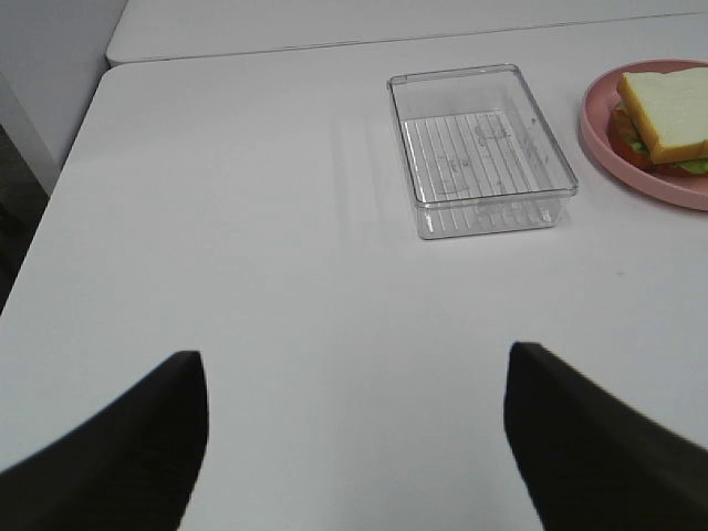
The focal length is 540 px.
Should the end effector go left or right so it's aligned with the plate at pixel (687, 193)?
right
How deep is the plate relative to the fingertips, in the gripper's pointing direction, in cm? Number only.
33.9
